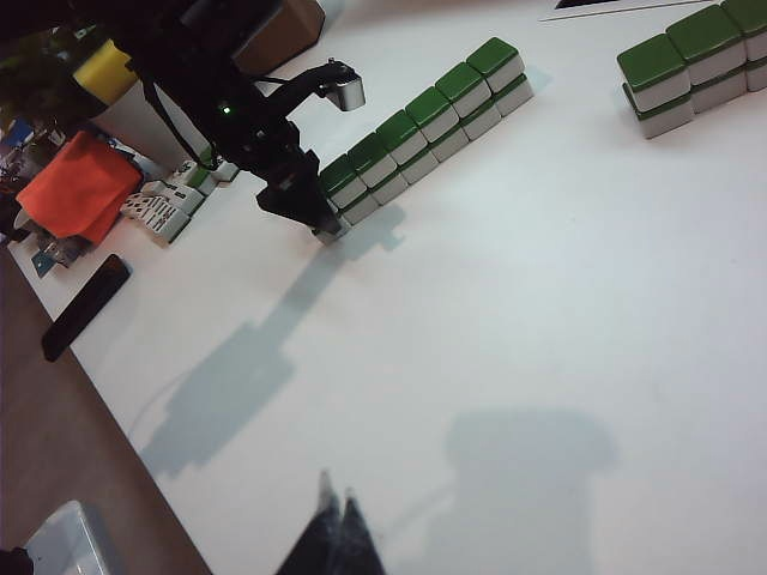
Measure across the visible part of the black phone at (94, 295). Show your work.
Real size: about 16.4 cm
Edges: (43, 355), (123, 261)
Size in the image = sqrt((123 - 43)^2 + (355 - 261)^2) = 123 px
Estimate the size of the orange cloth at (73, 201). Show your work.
Real size: about 16.3 cm
Edges: (47, 230), (120, 153)
Size in the image = sqrt((120 - 47)^2 + (230 - 153)^2) = 106 px
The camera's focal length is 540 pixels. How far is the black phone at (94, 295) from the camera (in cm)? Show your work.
Distance from the camera = focal length * real size / size in the image = 540 * 16.4 / 123 = 72.0 cm
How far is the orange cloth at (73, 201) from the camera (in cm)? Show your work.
Distance from the camera = focal length * real size / size in the image = 540 * 16.3 / 106 = 83.0 cm
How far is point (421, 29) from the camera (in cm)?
67.0
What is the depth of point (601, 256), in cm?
34.2
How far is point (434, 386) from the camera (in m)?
0.356
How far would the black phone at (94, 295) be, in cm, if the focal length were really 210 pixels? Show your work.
Distance from the camera = focal length * real size / size in the image = 210 * 16.4 / 123 = 28.0 cm
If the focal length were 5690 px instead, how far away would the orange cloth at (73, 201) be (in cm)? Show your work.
Distance from the camera = focal length * real size / size in the image = 5690 * 16.3 / 106 = 875.0 cm
